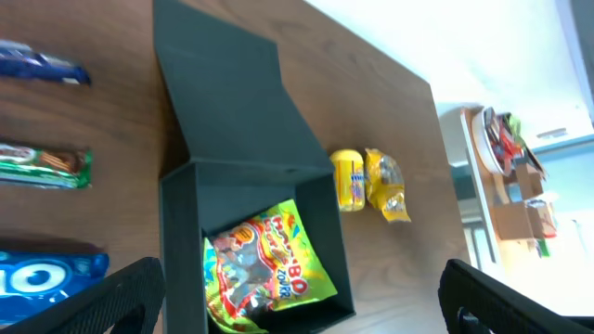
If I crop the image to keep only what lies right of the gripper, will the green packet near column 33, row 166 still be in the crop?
No.
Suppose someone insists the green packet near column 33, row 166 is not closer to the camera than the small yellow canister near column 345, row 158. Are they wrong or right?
Wrong.
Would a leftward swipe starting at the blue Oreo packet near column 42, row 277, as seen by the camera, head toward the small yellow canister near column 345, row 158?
No.
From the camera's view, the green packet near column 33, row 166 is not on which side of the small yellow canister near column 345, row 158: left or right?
Right.
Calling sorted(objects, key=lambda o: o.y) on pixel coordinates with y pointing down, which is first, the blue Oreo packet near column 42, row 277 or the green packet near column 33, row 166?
The green packet.
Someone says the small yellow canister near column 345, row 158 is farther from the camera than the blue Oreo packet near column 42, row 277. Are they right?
Yes.
